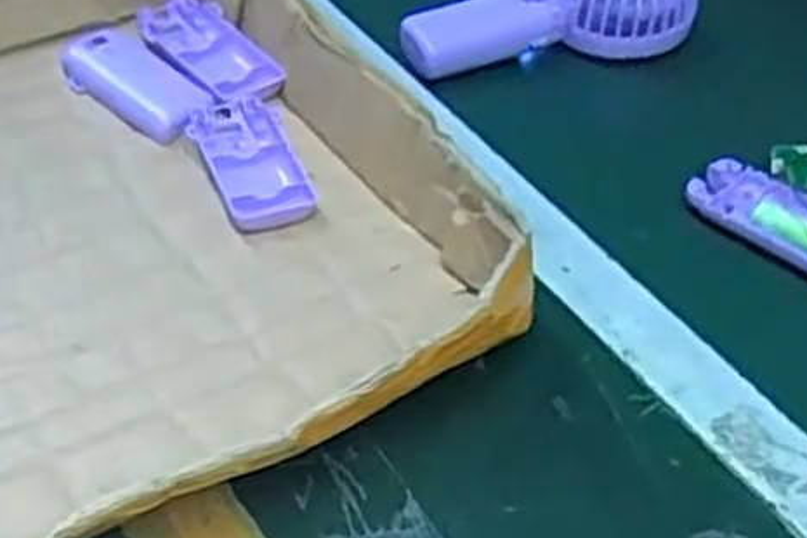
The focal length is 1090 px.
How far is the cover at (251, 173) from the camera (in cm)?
57.6
